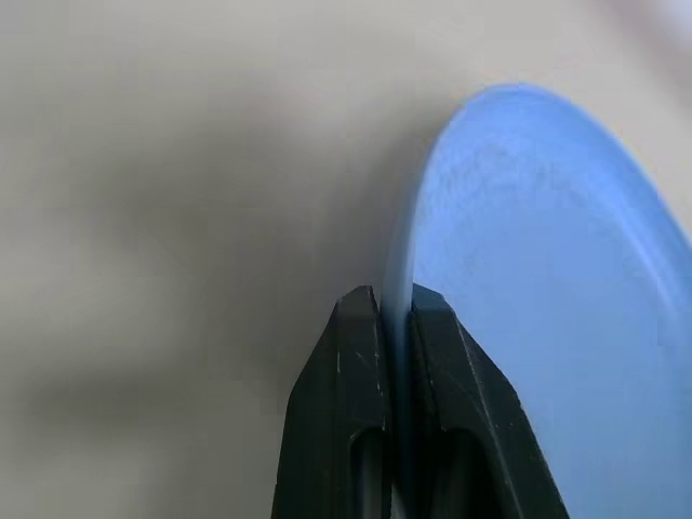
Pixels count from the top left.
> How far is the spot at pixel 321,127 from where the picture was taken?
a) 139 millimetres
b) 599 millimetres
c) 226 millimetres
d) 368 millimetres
a
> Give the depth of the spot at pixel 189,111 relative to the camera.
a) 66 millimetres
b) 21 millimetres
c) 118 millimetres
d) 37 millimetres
c
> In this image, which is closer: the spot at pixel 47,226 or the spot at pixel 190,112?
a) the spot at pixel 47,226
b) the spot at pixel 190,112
a
